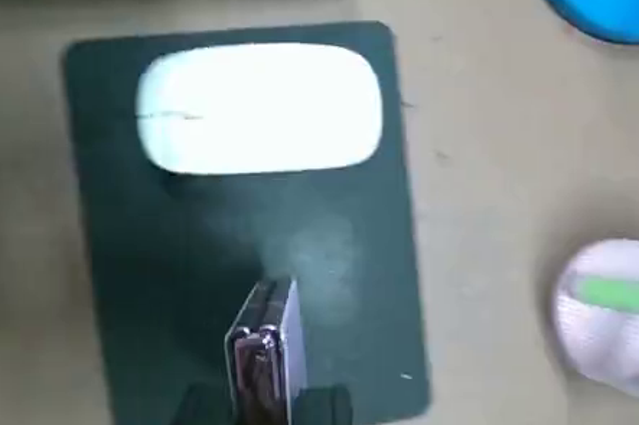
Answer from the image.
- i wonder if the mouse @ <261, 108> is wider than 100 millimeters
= no
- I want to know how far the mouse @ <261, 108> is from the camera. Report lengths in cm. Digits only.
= 24.9
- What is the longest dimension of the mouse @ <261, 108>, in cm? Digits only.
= 11.5
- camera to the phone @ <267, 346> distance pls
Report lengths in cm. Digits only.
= 12.9
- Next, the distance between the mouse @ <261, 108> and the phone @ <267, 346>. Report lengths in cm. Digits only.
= 14.7
